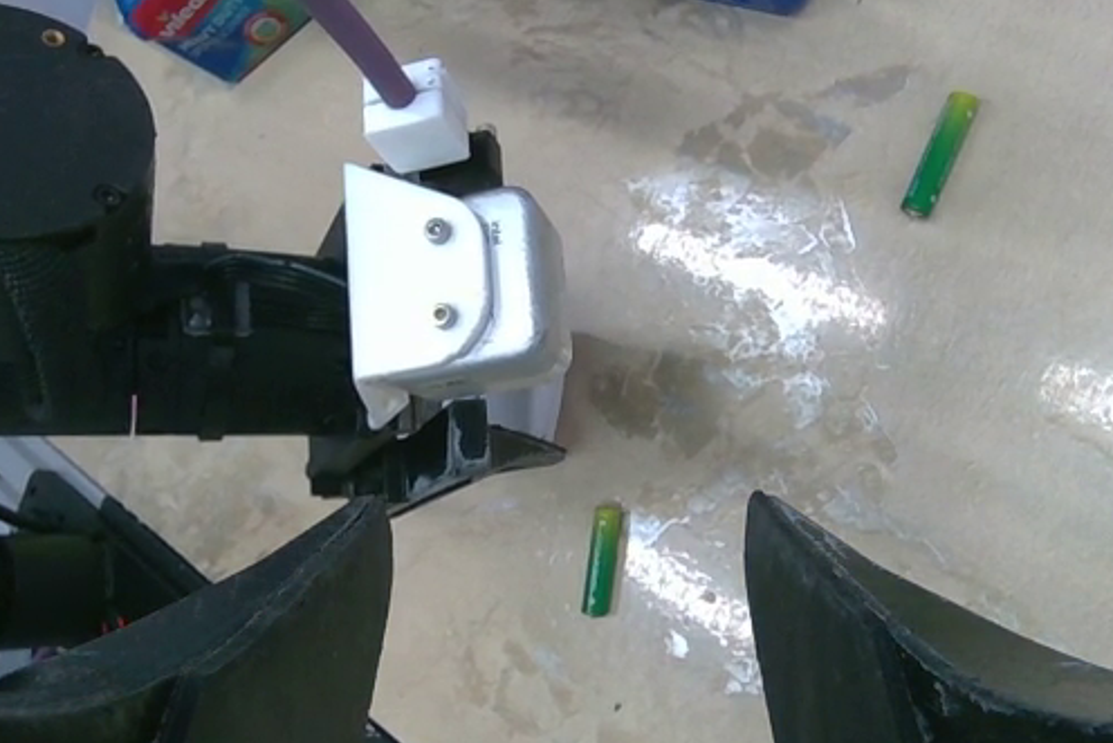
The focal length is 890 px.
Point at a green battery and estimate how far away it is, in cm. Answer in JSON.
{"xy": [961, 108], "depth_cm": 30.1}
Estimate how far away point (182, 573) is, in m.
0.488
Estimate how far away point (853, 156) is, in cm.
32.6
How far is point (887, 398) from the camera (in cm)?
30.9
